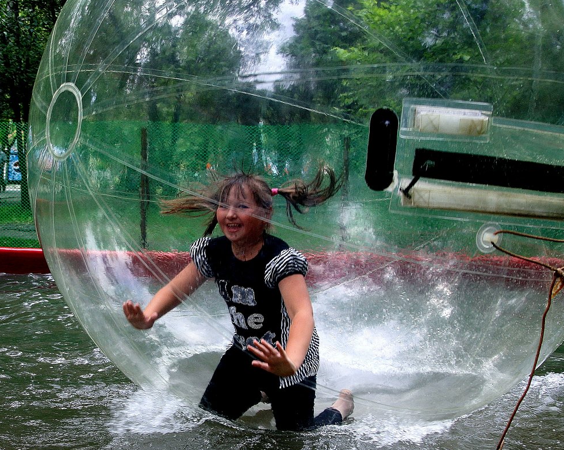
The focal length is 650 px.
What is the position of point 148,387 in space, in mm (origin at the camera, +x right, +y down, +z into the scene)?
(-579, 703, 2817)

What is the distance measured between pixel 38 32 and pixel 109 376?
355 inches

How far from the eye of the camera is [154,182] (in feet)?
7.39

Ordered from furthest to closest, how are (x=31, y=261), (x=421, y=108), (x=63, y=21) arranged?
(x=31, y=261) > (x=63, y=21) > (x=421, y=108)

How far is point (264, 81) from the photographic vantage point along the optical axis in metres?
2.15

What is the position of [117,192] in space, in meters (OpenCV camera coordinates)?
(-0.59, -0.12, 2.33)

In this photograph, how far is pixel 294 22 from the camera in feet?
7.12

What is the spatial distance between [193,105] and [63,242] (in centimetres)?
84

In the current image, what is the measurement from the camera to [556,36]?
2.30m

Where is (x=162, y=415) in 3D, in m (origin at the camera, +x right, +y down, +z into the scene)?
(-0.57, 0.91, 3.10)

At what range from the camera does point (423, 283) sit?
227cm

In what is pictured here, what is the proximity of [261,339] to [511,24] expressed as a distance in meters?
1.40

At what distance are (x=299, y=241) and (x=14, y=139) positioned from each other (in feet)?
22.4

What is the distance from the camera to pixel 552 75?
7.46ft

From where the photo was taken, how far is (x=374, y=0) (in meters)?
2.17

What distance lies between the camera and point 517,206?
88.5 inches

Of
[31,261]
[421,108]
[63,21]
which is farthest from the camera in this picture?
[31,261]

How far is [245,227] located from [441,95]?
2.63 ft

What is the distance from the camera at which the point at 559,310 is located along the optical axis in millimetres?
2593

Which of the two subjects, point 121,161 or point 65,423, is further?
point 65,423

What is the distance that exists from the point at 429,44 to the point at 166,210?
106cm

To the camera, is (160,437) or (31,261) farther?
(31,261)

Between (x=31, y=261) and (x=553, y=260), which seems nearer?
(x=553, y=260)
